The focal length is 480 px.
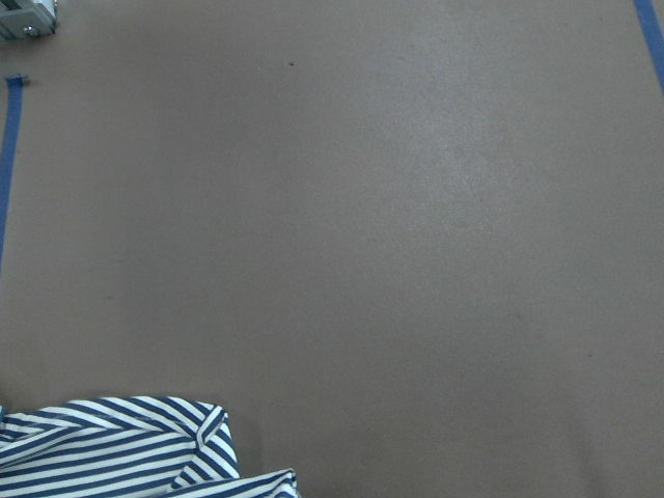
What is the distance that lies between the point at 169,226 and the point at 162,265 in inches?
0.91

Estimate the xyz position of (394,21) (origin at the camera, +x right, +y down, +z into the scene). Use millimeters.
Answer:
(39, -144, 304)

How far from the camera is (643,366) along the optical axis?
231 mm

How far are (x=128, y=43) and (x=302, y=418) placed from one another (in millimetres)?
267

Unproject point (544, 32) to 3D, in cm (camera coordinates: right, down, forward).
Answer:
(12.8, -13.0, 29.1)

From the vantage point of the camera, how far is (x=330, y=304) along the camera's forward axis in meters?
0.256

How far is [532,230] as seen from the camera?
256 mm

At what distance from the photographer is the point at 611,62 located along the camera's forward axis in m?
0.280

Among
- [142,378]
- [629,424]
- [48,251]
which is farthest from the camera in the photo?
[48,251]

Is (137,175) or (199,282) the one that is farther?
(137,175)

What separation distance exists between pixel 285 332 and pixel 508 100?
0.185 m

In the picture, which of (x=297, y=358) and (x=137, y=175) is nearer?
(x=297, y=358)

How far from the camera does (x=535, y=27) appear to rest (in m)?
0.292

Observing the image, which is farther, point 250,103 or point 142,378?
point 250,103

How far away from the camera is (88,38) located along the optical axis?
32.6 cm

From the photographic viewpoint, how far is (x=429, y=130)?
28.0 centimetres

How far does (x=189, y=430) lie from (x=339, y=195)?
14.6 centimetres

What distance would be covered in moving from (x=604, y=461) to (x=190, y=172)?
0.866 ft

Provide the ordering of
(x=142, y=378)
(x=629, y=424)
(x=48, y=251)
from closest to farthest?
(x=629, y=424)
(x=142, y=378)
(x=48, y=251)

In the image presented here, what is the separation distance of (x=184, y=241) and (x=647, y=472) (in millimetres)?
259

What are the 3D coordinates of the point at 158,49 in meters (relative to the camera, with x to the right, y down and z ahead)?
(-0.116, -0.131, 0.318)

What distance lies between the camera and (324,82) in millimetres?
297

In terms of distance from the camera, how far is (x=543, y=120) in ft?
0.899
